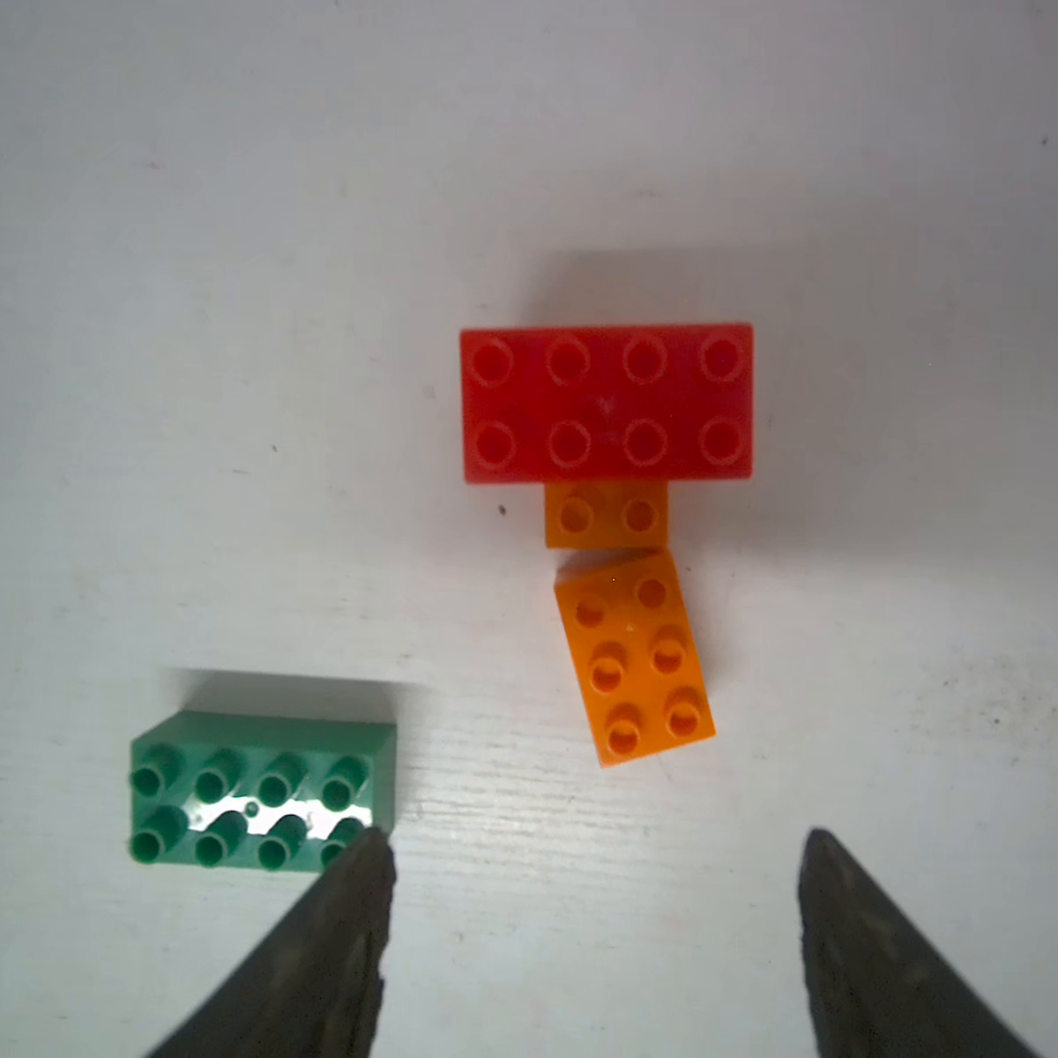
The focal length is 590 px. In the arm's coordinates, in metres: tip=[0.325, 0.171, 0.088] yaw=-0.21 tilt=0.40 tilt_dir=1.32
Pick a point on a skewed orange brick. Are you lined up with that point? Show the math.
Skewed orange brick: at (634, 657)
Where the gripper would land: (582, 716)
Offset right in the image: about 0.013 m
Offset up in the image: about 0.014 m
Image right, in the arm's axes = (cos(yaw), sin(yaw)) = (cos(-0.21), sin(-0.21)) = (0.978, -0.208)
Image up, in the arm's axes = (-sin(yaw), cos(yaw)) = (0.208, 0.978)
Move = offset right * image right + offset up * image up = 0.013 * (0.978, -0.208) + 0.014 * (0.208, 0.978) = (0.016, 0.011) m
New position = tip + move = (0.325, 0.171) + (0.016, 0.011) = (0.341, 0.182) m
Length of the move = sqrt(0.016^2 + 0.011^2) = 0.019 m
Lined up (within 0.02 m)? 0.019 < 0.02, so yes
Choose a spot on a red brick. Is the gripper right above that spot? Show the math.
Red brick: at (609, 405)
Where the gripper would land: (582, 716)
Offset right in the image: about 0.005 m
Offset up in the image: about 0.073 m
Image right, in the arm's axes = (cos(yaw), sin(yaw)) = (cos(-0.21), sin(-0.21)) = (0.978, -0.208)
Image up, in the arm's axes = (-sin(yaw), cos(yaw)) = (0.208, 0.978)
Move = offset right * image right + offset up * image up = 0.005 * (0.978, -0.208) + 0.073 * (0.208, 0.978) = (0.020, 0.070) m
New position = tip + move = (0.325, 0.171) + (0.020, 0.070) = (0.345, 0.241) m
Length of the move = sqrt(0.020^2 + 0.070^2) = 0.073 m
Lined up (within 0.02 m)? 0.073 >= 0.02, so no
